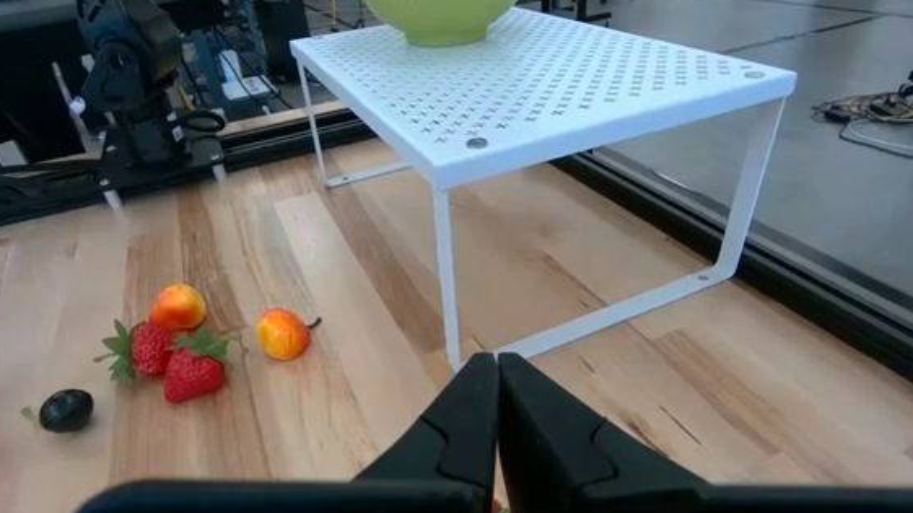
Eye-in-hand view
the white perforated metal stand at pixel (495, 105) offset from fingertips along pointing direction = 202 mm
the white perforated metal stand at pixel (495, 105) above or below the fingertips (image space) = above
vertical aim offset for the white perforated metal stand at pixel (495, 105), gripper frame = 45 mm up
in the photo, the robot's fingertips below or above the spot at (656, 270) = below
